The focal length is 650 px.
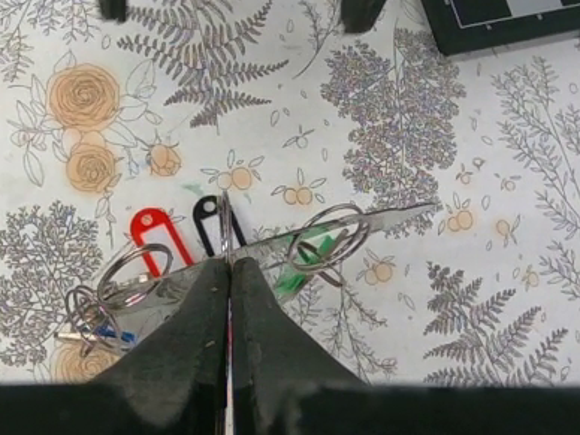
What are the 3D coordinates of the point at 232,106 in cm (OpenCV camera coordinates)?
(-3.4, -6.4, 36.9)

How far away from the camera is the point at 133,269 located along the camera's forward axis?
0.34 m

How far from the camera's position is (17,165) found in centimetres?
33.5

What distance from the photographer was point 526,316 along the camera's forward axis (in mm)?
384

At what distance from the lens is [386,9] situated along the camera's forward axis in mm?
403

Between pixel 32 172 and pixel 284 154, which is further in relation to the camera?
pixel 284 154

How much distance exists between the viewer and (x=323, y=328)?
35.6cm

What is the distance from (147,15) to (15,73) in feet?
0.27

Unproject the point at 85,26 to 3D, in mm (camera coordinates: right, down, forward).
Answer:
(-118, -110, 358)

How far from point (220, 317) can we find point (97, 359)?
24.3 centimetres

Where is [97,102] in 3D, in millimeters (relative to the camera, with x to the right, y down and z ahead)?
(-108, -64, 351)

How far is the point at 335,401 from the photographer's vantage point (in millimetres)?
34

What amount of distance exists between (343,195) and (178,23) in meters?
0.14

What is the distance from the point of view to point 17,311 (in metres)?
0.32

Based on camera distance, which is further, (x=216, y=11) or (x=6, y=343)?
(x=216, y=11)

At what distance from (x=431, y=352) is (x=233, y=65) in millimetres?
197

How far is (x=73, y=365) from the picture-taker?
12.69 inches

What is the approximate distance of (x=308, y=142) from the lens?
375mm

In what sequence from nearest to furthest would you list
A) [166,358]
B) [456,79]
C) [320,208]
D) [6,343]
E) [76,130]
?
1. [166,358]
2. [6,343]
3. [76,130]
4. [320,208]
5. [456,79]

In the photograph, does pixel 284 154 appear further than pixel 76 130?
Yes

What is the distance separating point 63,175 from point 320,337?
164mm

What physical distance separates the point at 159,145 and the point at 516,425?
0.34 metres

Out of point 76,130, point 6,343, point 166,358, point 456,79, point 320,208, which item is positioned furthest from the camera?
point 456,79
